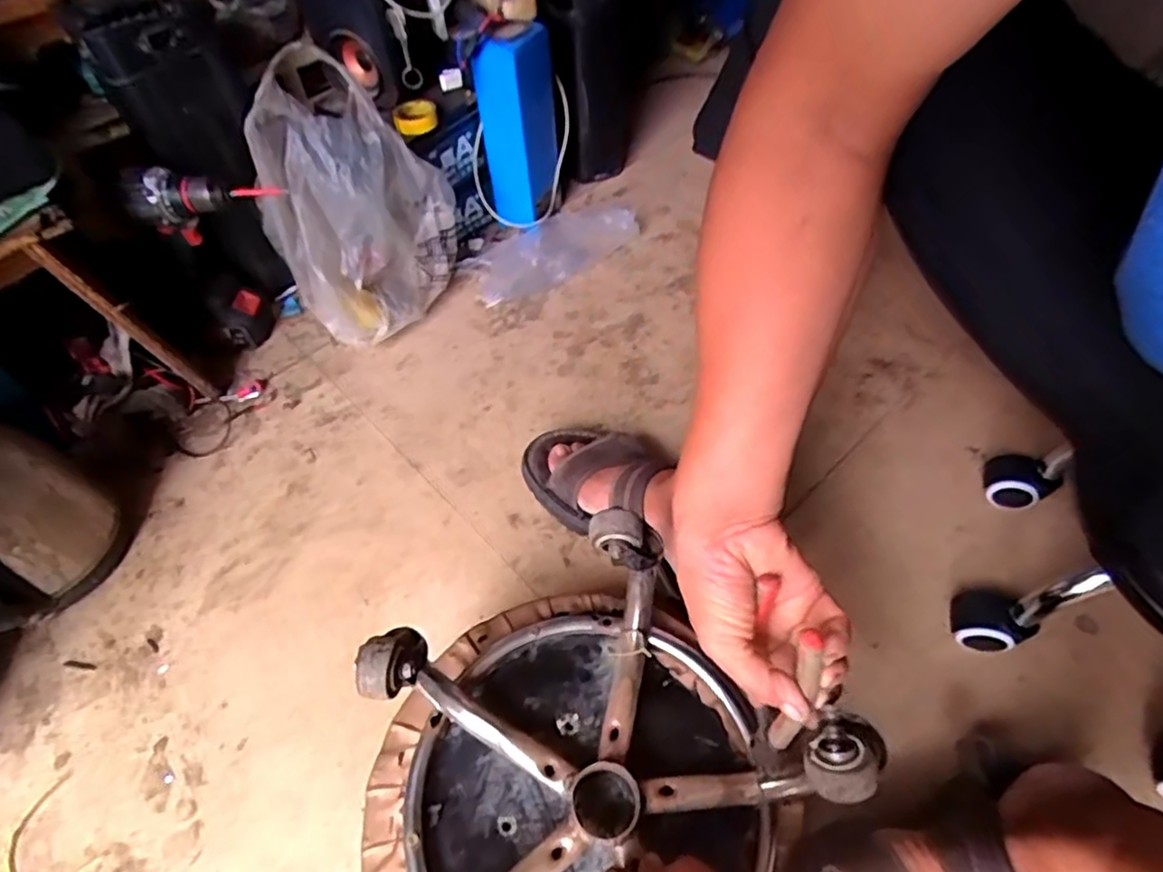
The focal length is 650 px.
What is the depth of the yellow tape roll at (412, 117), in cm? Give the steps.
Edge pixels: (394, 125), (437, 109)
Real span ≈ 5.9 cm
Span in the image = √((437 − 394)² + (125 − 109)²) = 46 px
Depth = focal length × real span / span in the image = 650 × 5.9 / 46 = 83.4 cm
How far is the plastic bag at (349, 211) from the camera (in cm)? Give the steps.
Edge pixels: (256, 90), (445, 290)
Real span ≈ 34.3 cm
Span in the image = √((445 − 256)² + (290 − 90)²) = 275 px
Depth = focal length × real span / span in the image = 650 × 34.3 / 275 = 81.1 cm
